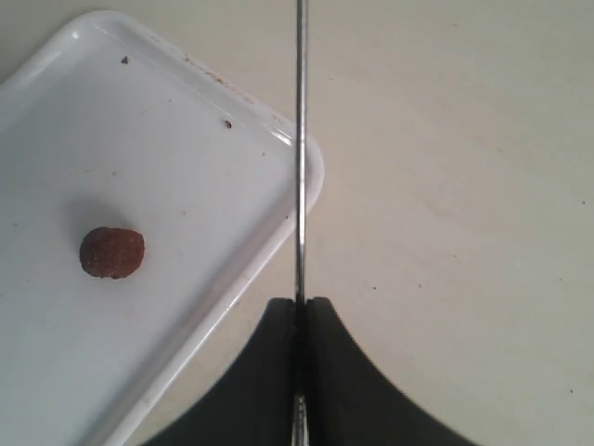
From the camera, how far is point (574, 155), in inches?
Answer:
It's about 8.9 in away.
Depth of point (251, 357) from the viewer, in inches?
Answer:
It's 3.4 in away.
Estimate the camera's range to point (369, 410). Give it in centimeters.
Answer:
It's 6.9 cm away.
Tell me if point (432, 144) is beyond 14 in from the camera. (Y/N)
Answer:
N
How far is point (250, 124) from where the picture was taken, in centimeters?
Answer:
The depth is 24.9 cm.
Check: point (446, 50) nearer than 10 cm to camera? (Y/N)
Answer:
N
